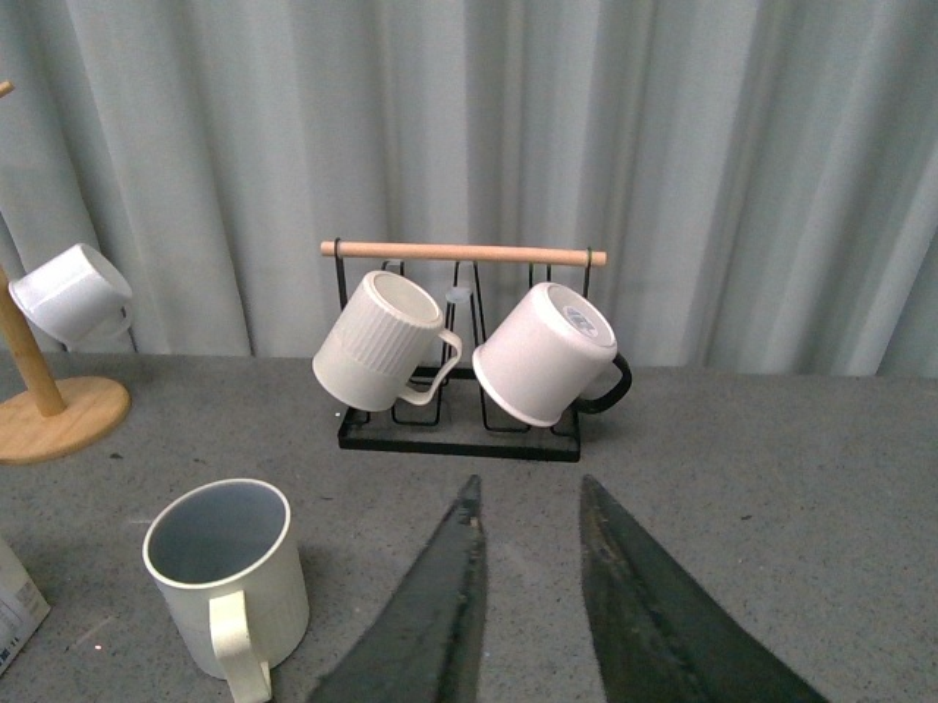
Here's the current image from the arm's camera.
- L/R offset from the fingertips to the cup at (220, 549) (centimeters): left by 17.0
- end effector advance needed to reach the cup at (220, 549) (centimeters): 18.7
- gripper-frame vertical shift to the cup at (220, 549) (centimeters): down by 22.6
